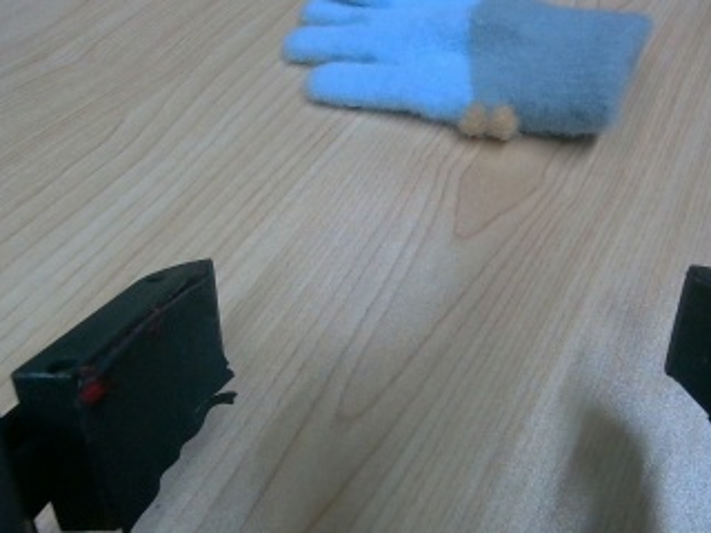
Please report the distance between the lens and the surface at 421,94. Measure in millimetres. Roughly 159 mm
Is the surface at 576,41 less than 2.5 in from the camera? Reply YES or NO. NO
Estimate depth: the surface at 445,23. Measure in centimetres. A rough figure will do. Roughly 17 cm
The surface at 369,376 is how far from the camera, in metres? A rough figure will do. Roughly 0.11 m
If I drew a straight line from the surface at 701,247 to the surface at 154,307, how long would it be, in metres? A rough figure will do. Roughly 0.13 m
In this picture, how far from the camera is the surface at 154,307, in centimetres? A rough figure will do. Roughly 7 cm
